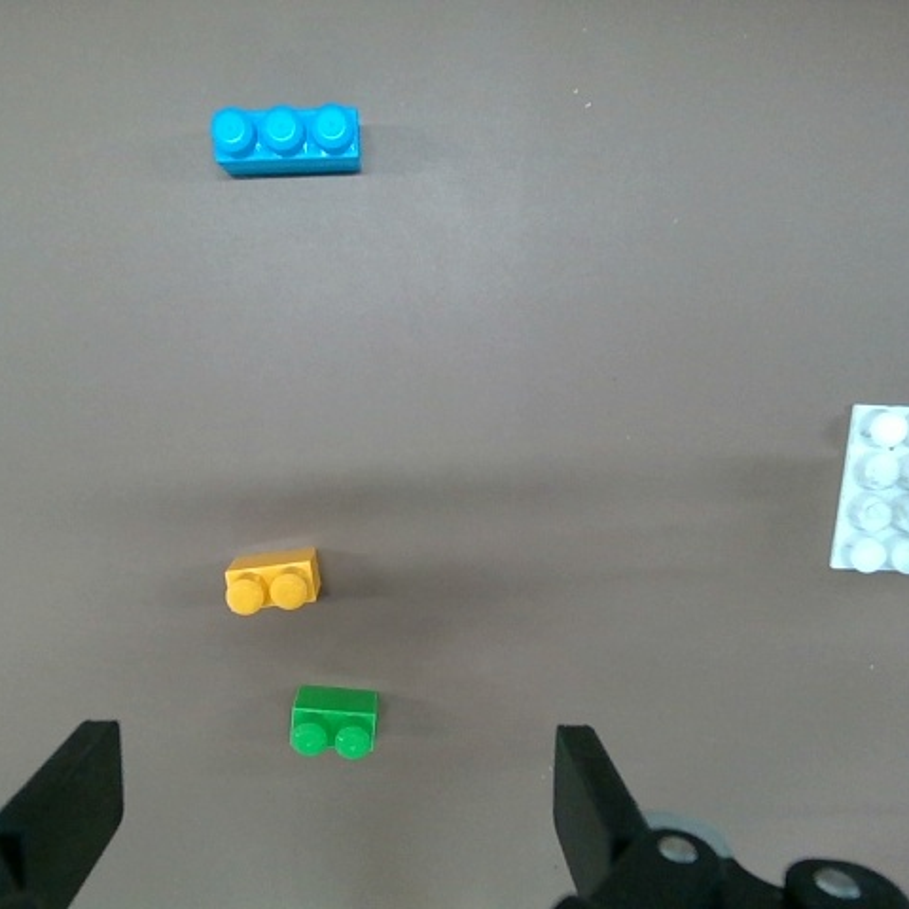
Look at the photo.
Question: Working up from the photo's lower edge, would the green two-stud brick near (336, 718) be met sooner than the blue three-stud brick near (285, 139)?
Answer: yes

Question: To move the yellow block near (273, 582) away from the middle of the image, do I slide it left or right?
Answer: left

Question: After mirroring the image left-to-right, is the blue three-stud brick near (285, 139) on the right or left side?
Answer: right

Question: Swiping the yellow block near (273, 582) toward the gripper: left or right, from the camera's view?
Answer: right

